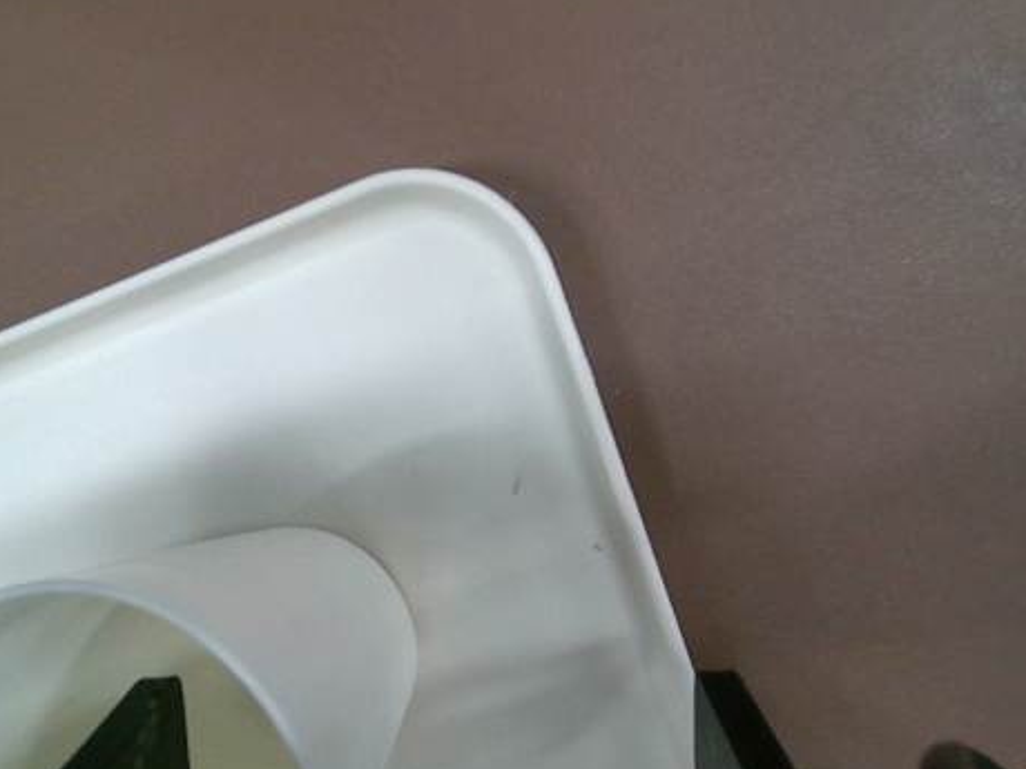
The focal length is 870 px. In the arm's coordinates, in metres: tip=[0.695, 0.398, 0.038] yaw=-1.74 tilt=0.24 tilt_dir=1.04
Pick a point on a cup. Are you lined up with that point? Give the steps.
Cup: at (284, 636)
Spot straight below the gripper: (483, 625)
Error right in the picture ~ -0.020 m
Error up in the picture ~ 0.017 m
Picture right, in the arm's axes = (cos(yaw), sin(yaw)) = (cos(-1.74), sin(-1.74)) = (-0.168, -0.986)
Picture up, in the arm's axes = (-sin(yaw), cos(yaw)) = (0.986, -0.168)
Move = error right * picture right + error up * picture up = -0.020 * (-0.168, -0.986) + 0.017 * (0.986, -0.168) = (0.020, 0.017) m
Goal = tip + move = (0.695, 0.398) + (0.020, 0.017) = (0.715, 0.415) m
Distance to move = sqrt(0.020**2 + 0.017**2) = 0.026 m
Lined up (within 0.02 m)? 0.026 >= 0.02, so no
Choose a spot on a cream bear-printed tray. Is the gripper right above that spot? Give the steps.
Cream bear-printed tray: at (364, 371)
Spot straight below the gripper: (483, 625)
Error right in the picture ~ -0.027 m
Error up in the picture ~ 0.059 m
Picture right, in the arm's axes = (cos(yaw), sin(yaw)) = (cos(-1.74), sin(-1.74)) = (-0.168, -0.986)
Picture up, in the arm's axes = (-sin(yaw), cos(yaw)) = (0.986, -0.168)
Move = error right * picture right + error up * picture up = -0.027 * (-0.168, -0.986) + 0.059 * (0.986, -0.168) = (0.063, 0.017) m
Goal = tip + move = (0.695, 0.398) + (0.063, 0.017) = (0.758, 0.415) m
Distance to move = sqrt(0.063**2 + 0.017**2) = 0.065 m
Lined up (within 0.02 m)? 0.065 >= 0.02, so no
